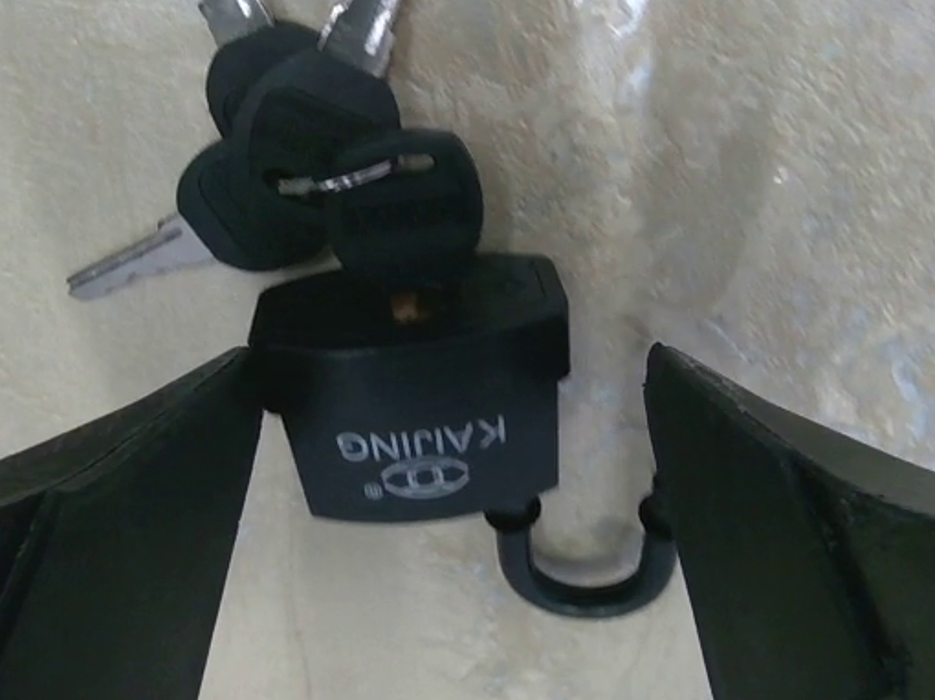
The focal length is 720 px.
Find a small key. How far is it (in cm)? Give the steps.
Pixel: (404, 228)
Endpoints: (405, 131), (405, 288)
Span in the image = 288 - 131 = 157 px
Real span ~ 2.8 cm
Depth = focal length * real span / span in the image = 720 * 2.8 / 157 = 12.8 cm
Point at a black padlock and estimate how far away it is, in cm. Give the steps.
Pixel: (413, 400)
Endpoints: (268, 408), (565, 375)
Span in the image = sqrt((565 - 268)**2 + (408 - 375)**2) = 299 px
Real span ~ 5.5 cm
Depth = focal length * real span / span in the image = 720 * 5.5 / 299 = 13.2 cm
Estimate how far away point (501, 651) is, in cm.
20.7
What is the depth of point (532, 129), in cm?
13.2
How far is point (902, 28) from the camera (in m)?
0.123
